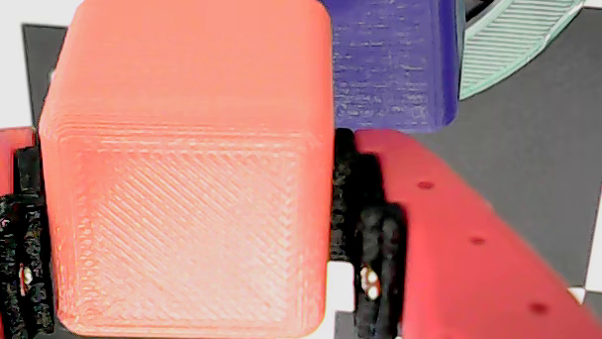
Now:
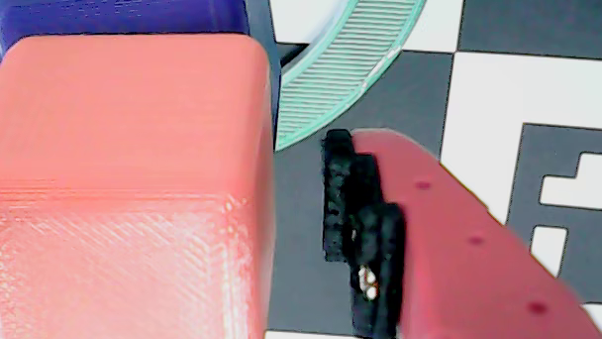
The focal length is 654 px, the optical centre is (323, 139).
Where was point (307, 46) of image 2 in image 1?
[492, 1]
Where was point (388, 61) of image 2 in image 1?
[569, 17]
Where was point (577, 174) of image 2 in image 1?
out of view
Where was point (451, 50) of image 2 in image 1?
out of view
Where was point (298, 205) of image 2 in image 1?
[472, 156]
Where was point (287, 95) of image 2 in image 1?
[471, 47]
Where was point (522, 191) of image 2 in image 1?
out of view
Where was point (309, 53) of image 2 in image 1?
[494, 7]
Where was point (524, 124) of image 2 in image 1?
out of view
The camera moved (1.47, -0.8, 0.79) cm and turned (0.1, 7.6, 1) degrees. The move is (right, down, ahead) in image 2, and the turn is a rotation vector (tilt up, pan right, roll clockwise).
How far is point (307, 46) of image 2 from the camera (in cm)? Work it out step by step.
Same point in image 1: (492, 1)
Lens distortion: small
Without the rotation = (492, 1) rotated by (-0.1, -7.6, -1) degrees = (400, 3)
Parallax in x = 400 - 307 = 93 px
Pixels from centre = 400 - 323 = 77 px
Depth = (focal length × move right - pixels from centre × move ahead) / parallax = (654 × 1.47 - 77 × 0.79) / 93 = (961.38 - 60.83) / 93 = 900.55 / 93 = 9.7 cm
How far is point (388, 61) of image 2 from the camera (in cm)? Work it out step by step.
Same point in image 1: (569, 17)
Lens distortion: too large to triangulate
Depth ≈ 9.3 cm
